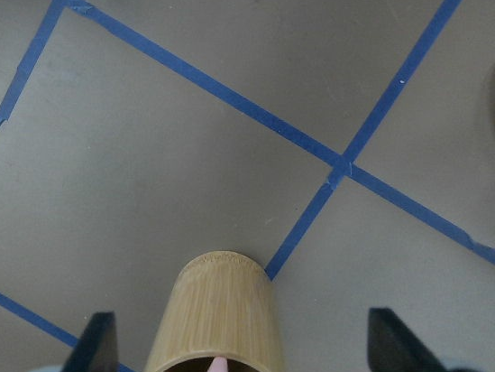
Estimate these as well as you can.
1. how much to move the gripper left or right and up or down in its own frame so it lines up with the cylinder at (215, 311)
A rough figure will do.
Left: 1 centimeter and down: 3 centimeters
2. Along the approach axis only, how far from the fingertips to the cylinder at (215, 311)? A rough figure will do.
7 centimeters
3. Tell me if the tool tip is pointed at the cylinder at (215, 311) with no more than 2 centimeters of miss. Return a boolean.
False
